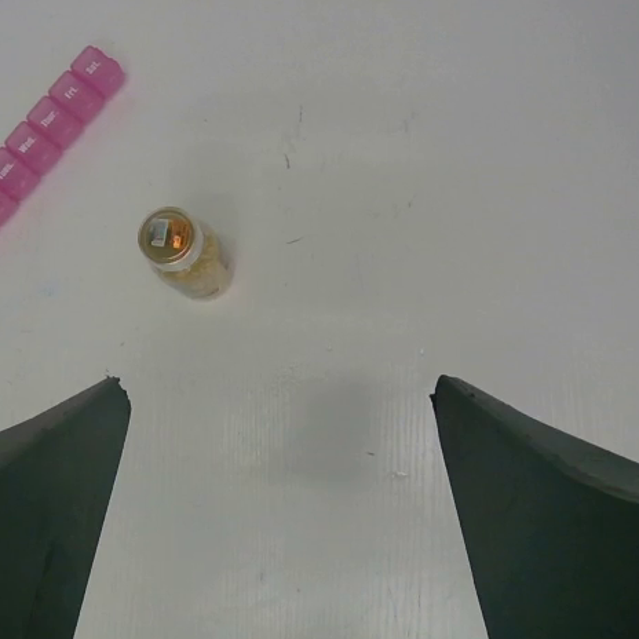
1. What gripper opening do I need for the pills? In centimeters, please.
4.6 cm
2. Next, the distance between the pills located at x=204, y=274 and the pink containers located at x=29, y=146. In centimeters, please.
20.6 cm
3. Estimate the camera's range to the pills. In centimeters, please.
37.3 cm
